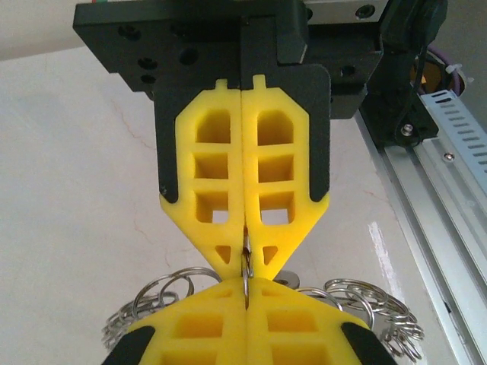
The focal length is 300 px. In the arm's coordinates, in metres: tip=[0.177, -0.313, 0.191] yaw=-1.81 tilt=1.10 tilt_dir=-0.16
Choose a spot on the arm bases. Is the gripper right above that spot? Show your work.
Arm bases: at (449, 205)
Going straight down, the gripper lands at: (283, 358)
Gap right in the image: about 0.168 m
Gap up in the image: about 0.123 m
Image right, in the arm's axes = (cos(yaw), sin(yaw)) = (cos(-1.81), sin(-1.81)) = (-0.237, -0.972)
Image up, in the arm's axes = (-sin(yaw), cos(yaw)) = (0.972, -0.237)
Move = gap right * image right + gap up * image up = 0.168 * (-0.237, -0.972) + 0.123 * (0.972, -0.237) = (0.080, -0.192) m
Goal = tip + move = (0.177, -0.313) + (0.080, -0.192) = (0.257, -0.505) m
Distance to move = sqrt(0.080^2 + (-0.192)^2) = 0.208 m
Lined up (within 0.02 m)? 0.208 >= 0.02, so no
